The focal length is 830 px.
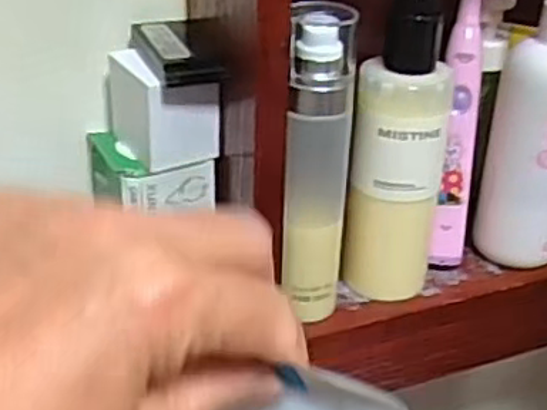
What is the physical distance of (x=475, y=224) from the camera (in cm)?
52.8

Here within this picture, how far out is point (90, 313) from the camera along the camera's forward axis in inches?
7.81

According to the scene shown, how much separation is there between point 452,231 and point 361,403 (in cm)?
28.2

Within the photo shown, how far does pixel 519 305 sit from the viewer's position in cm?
52.3

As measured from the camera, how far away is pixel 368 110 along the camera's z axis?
44.0 centimetres

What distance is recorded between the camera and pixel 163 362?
206mm

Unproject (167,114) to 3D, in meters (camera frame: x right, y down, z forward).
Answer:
(-0.054, -0.046, 0.425)

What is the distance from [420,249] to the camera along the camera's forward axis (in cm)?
48.9

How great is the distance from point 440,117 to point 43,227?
0.27 metres

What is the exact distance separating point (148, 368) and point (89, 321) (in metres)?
0.02

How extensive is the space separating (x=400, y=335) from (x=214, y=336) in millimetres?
289

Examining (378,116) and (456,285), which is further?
(456,285)

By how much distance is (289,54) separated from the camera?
0.40 metres

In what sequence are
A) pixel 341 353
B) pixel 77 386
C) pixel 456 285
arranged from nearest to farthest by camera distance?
pixel 77 386 → pixel 341 353 → pixel 456 285

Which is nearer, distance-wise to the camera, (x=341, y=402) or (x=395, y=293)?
(x=341, y=402)

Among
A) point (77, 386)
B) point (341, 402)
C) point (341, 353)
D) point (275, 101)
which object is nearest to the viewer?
point (77, 386)

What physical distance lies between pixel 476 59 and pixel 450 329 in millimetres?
162

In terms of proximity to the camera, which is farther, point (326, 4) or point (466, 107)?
point (466, 107)

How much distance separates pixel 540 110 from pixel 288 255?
166mm

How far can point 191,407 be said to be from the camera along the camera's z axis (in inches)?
9.31

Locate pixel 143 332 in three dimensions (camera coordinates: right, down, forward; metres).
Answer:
(-0.032, 0.031, 0.201)

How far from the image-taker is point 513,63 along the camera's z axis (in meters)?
0.48

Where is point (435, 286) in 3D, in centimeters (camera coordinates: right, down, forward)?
(9.9, 5.0, 50.9)
